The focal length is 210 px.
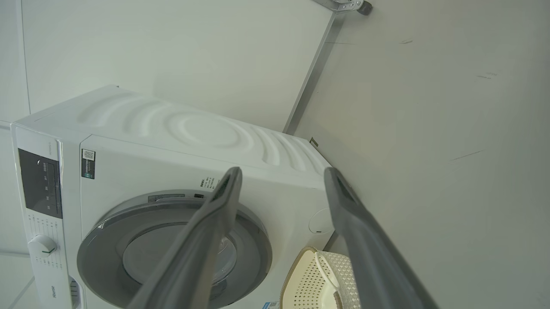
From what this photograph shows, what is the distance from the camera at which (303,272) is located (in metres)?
0.658

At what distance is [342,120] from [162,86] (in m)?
0.737

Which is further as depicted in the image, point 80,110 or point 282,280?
point 282,280

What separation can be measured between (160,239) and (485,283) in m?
0.660

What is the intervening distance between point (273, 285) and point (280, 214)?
1.069 feet

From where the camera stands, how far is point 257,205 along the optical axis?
0.547 meters

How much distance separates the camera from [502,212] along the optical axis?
0.327 metres

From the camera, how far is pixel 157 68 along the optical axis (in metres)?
0.825

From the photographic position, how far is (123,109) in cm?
58.1

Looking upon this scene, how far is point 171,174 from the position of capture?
455 mm

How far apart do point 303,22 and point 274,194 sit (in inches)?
30.39

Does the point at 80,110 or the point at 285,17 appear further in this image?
the point at 285,17

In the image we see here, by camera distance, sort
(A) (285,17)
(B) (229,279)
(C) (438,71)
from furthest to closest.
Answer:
(A) (285,17) → (B) (229,279) → (C) (438,71)

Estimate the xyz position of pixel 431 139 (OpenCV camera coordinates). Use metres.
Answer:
(0.354, -0.066, 0.467)

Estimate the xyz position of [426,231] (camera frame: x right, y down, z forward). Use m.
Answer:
(0.321, 0.132, 0.433)

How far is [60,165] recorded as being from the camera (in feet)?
1.275

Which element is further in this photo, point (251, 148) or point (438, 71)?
point (251, 148)

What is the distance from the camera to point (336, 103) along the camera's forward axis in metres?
0.856

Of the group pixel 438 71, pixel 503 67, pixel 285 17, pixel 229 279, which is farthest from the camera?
pixel 285 17

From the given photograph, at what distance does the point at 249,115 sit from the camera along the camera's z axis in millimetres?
1015

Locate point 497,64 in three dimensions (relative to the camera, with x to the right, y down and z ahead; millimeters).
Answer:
(420, -197, 370)

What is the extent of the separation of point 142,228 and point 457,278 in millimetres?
643

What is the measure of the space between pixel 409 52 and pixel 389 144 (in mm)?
265
